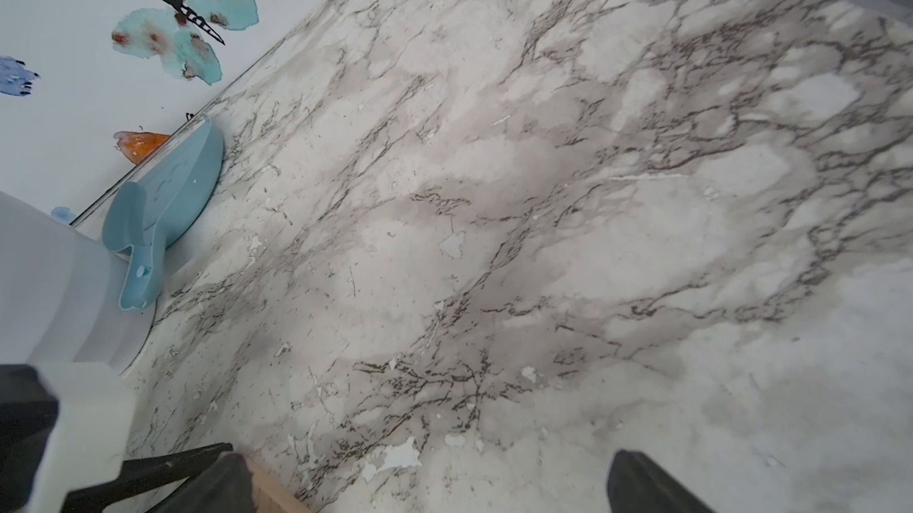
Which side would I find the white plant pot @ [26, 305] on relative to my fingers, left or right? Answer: left
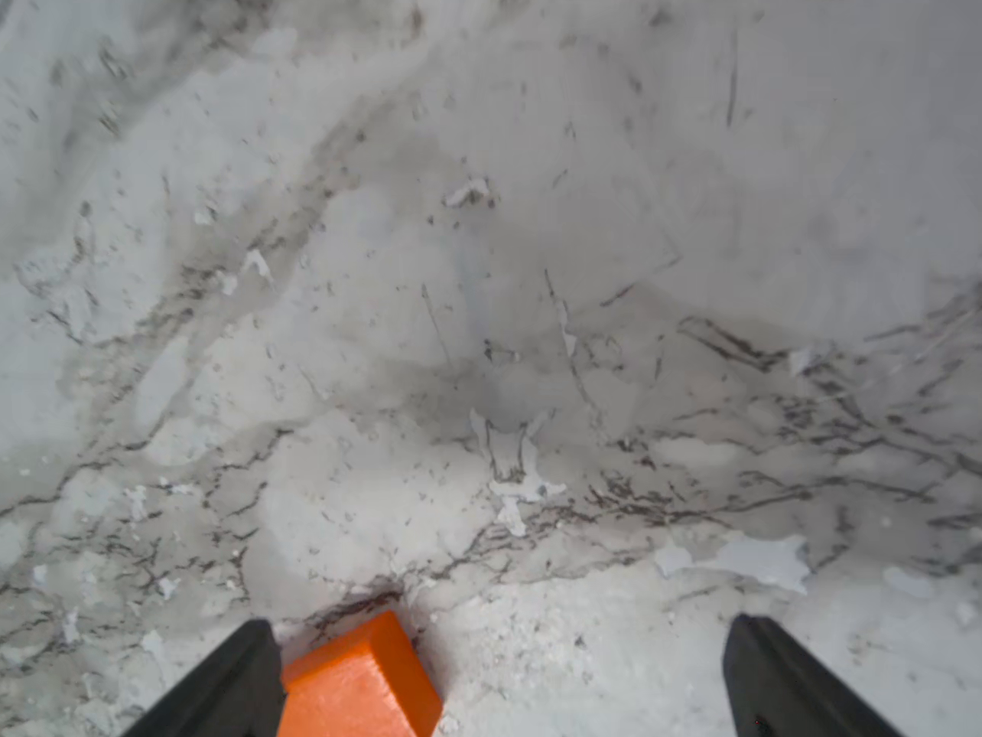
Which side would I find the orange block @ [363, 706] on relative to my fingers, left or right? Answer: left
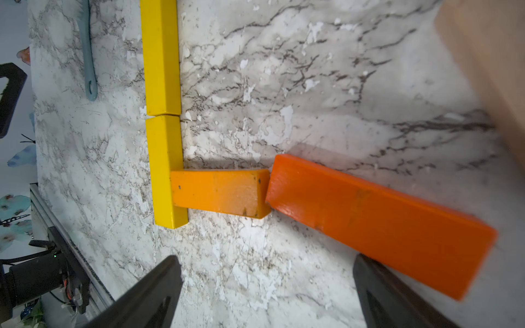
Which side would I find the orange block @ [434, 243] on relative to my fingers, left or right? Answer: right
